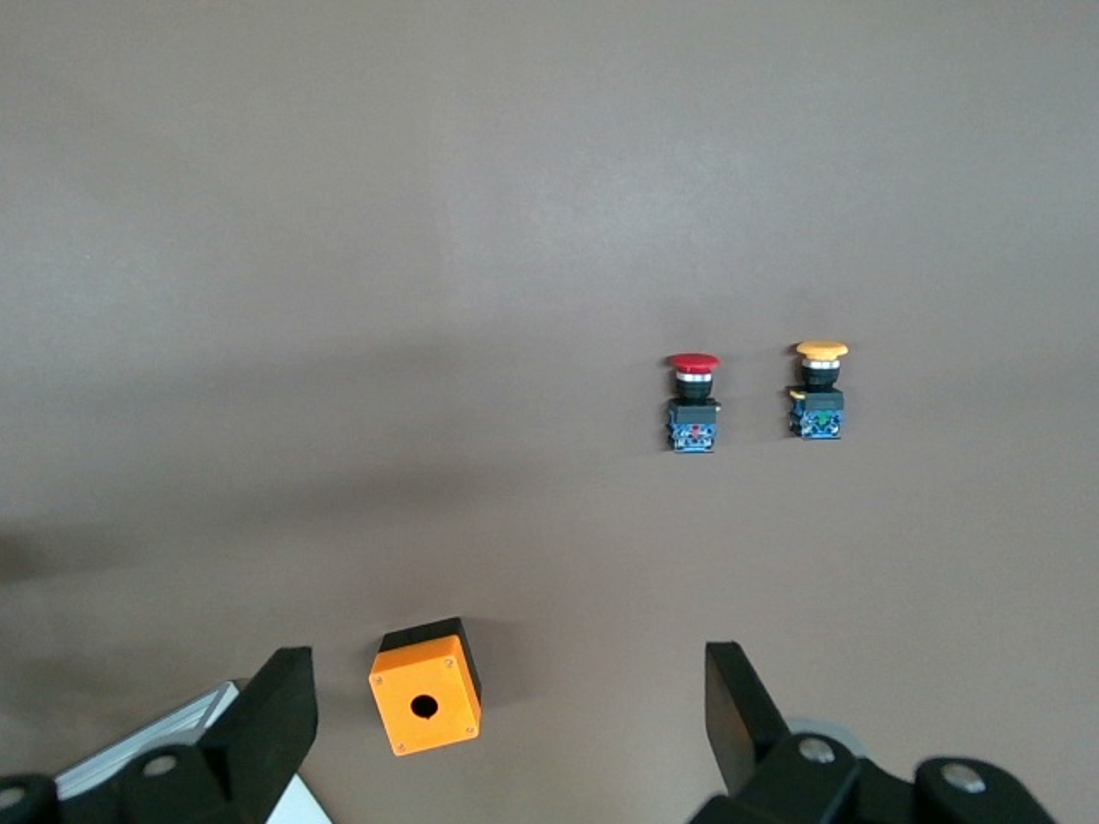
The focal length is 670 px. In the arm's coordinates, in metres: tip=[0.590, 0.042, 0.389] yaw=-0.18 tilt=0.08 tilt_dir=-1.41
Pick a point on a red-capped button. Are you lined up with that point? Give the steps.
Red-capped button: pixel (692, 361)
Going straight down, the gripper lands at: (523, 399)
Gap right in the picture ~ 0.135 m
Gap up in the picture ~ 0.032 m
Picture right, in the arm's axes = (cos(yaw), sin(yaw)) = (cos(-0.18), sin(-0.18)) = (0.984, -0.179)
Picture up, in the arm's axes = (-sin(yaw), cos(yaw)) = (0.179, 0.984)
Move = gap right * picture right + gap up * picture up = 0.135 * (0.984, -0.179) + 0.032 * (0.179, 0.984) = (0.139, 0.007) m
New position = tip + move = (0.590, 0.042) + (0.139, 0.007) = (0.729, 0.049) m
Length of the move = sqrt(0.139**2 + 0.007**2) = 0.139 m
Lined up (within 0.02 m)? 0.139 >= 0.02, so no
